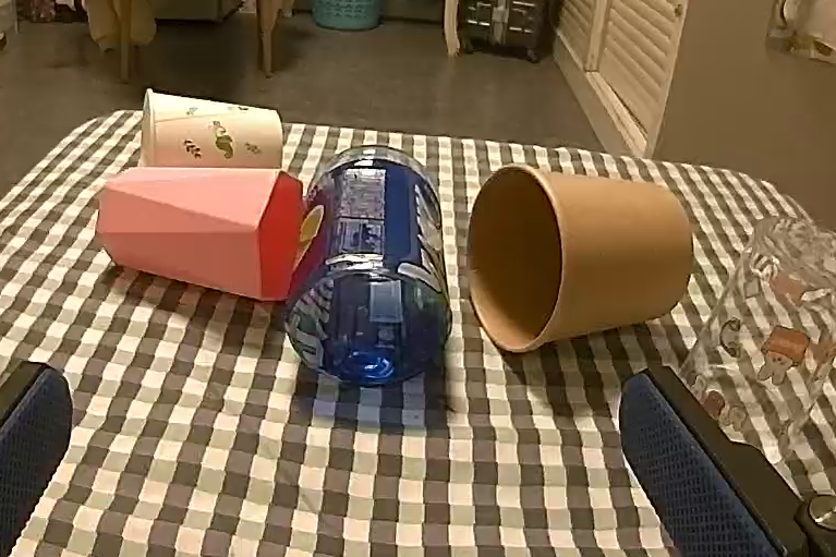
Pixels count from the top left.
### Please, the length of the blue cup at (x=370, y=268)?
A ruler laid along the blue cup at (x=370, y=268) would read about 11.3cm.

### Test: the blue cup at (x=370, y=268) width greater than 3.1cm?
yes

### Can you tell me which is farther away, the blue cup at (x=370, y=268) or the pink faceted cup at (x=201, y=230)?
For the blue cup at (x=370, y=268) versus the pink faceted cup at (x=201, y=230), the deeper object is the pink faceted cup.

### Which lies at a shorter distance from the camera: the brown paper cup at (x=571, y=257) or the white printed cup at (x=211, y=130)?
In this photo, of the brown paper cup at (x=571, y=257) and the white printed cup at (x=211, y=130), the one closer to the camera is the brown paper cup.

